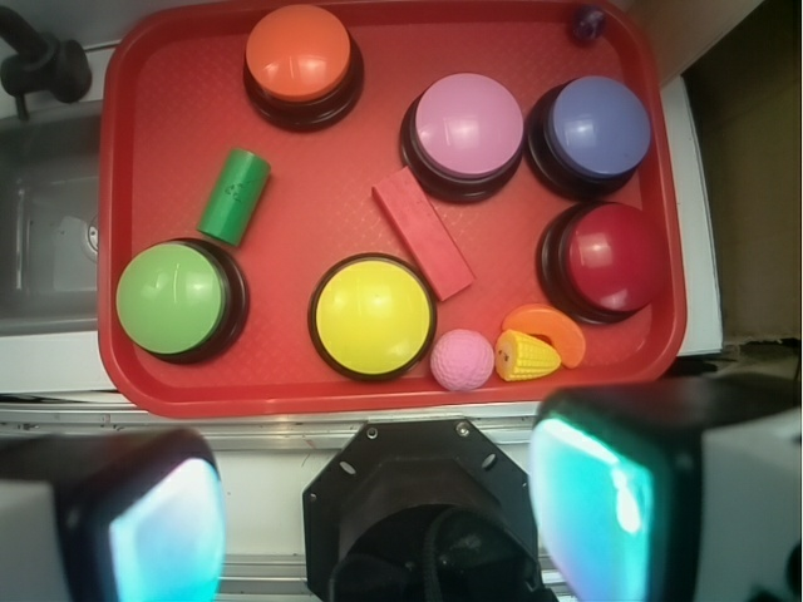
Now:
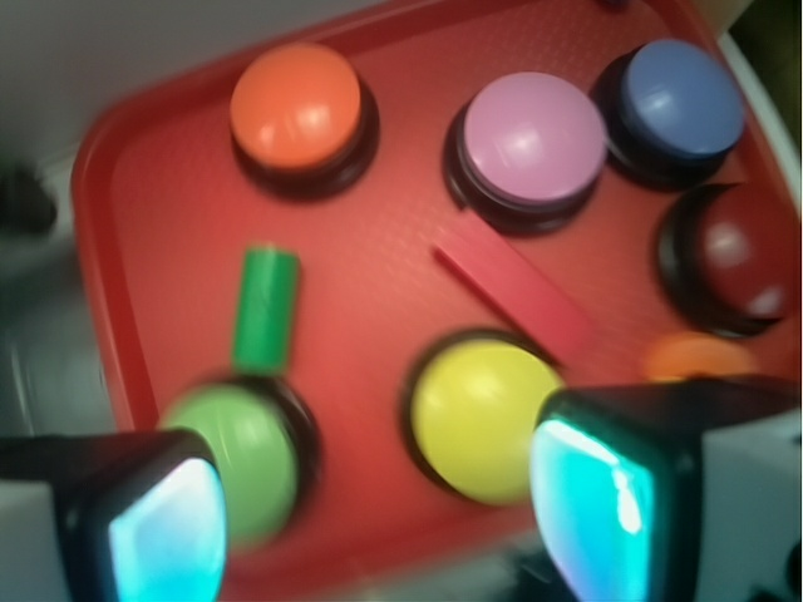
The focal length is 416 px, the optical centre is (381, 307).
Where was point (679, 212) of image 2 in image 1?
[567, 215]
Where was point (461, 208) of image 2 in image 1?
[403, 166]
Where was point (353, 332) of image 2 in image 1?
[296, 238]
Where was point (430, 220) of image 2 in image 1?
[379, 169]
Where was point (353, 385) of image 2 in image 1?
[285, 277]
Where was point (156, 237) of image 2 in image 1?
[165, 125]
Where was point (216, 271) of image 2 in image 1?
[205, 163]
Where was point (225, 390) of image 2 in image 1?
[186, 247]
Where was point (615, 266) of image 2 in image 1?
[508, 243]
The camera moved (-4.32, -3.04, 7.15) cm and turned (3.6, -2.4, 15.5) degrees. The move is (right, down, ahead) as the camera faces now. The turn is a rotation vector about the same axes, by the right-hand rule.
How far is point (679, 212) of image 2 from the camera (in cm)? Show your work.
Same point in image 1: (567, 215)
Lens distortion: too large to triangulate
Estimated depth ≈ 22.8 cm
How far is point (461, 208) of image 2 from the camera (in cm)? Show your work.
Same point in image 1: (403, 166)
Lens distortion: small
Corrected for the turn = (403, 166) rotated by (-3.6, 2.4, -15.5) degrees = (385, 191)
Shift in x = 385 - 461 = -76 px
Pixels from centre = 385 - 381 = 4 px
Depth = (focal length × move right - pixels from centre × move ahead) / shift = (416 × (-4.32) - 4 × 7.15) / (-76) = (-1797.12 - 28.6) / (-76) = -1825.72 / (-76) = 24.0 cm
